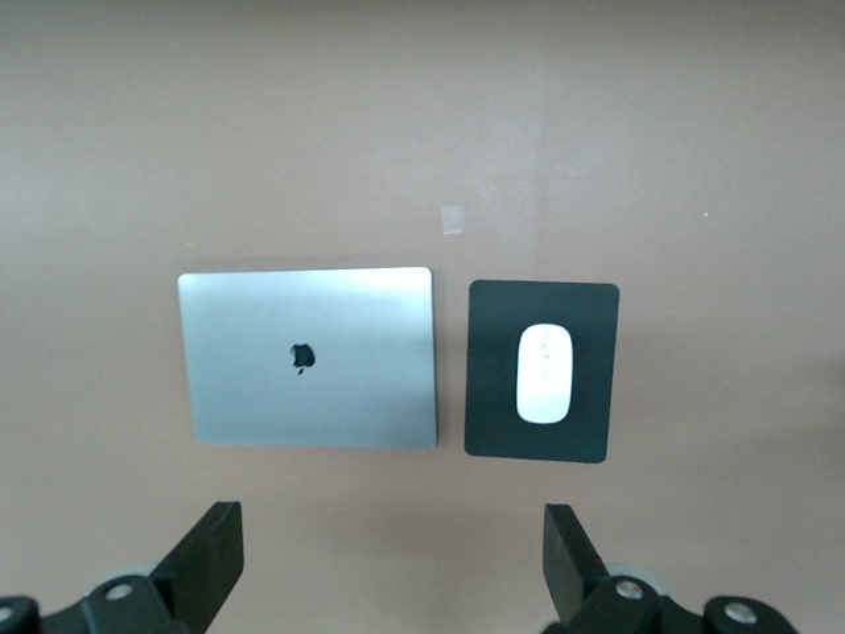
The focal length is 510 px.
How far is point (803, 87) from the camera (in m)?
0.499
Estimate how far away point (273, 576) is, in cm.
66.6
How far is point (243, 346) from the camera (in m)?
0.606
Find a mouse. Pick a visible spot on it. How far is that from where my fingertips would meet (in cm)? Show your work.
Where the fingertips would meet: pixel (394, 516), depth ≈ 16.4 cm
Mouse: pixel (544, 359), depth ≈ 57.3 cm
Forward = object depth − fingertip depth = 57.3 − 16.4 = 40.9 cm
Right of the fingertips ≈ 14.2 cm
Down from the fingertips ≈ -2.1 cm
Total distance = √(forward² + right² + down²) = √(40.9² + 14.2² + (-2.1)²) = 43.3 cm
